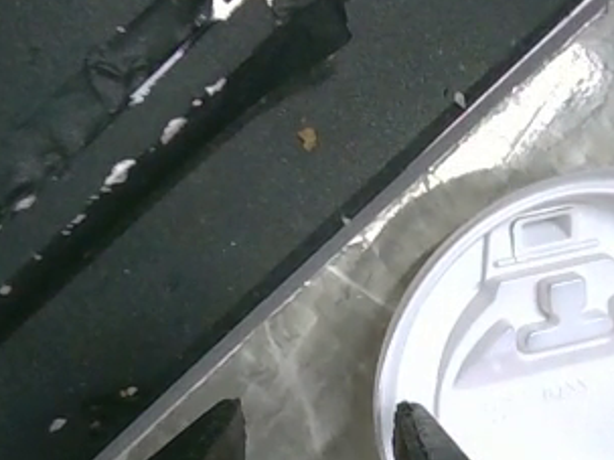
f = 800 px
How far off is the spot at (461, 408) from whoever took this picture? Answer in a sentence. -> Relative to the camera, the spot at (461, 408) sits at a depth of 169 millimeters.
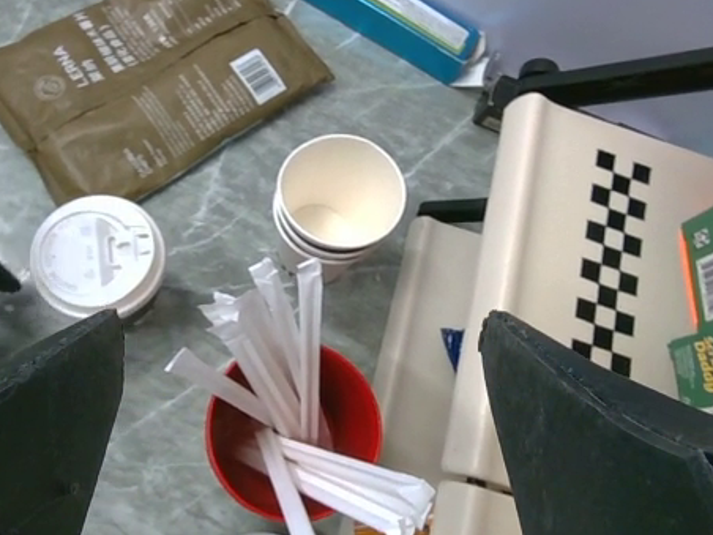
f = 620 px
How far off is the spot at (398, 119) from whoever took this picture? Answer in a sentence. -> Relative to the camera, the spot at (398, 119) sits at a depth of 628 millimeters.
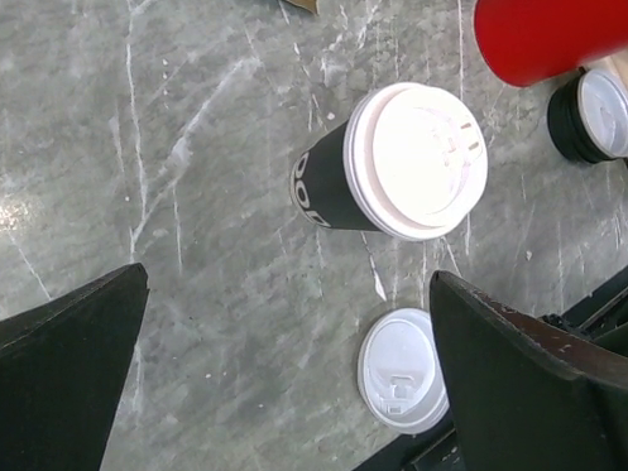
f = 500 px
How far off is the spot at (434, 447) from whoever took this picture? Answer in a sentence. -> Relative to the camera, the spot at (434, 447) sits at a depth of 418 millimeters.
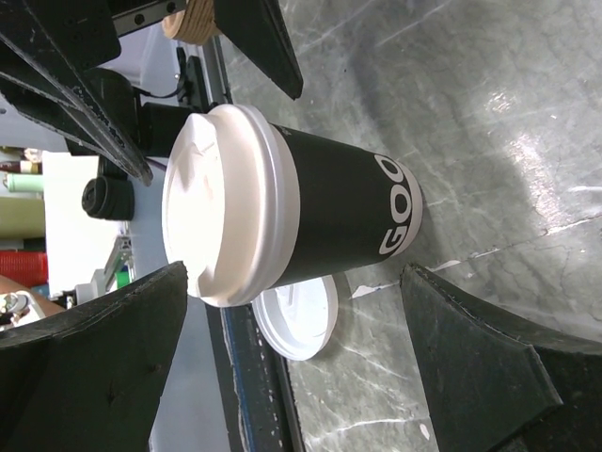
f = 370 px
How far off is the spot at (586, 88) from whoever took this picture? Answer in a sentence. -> Relative to the camera, the spot at (586, 88) sits at a depth of 145 millimeters.
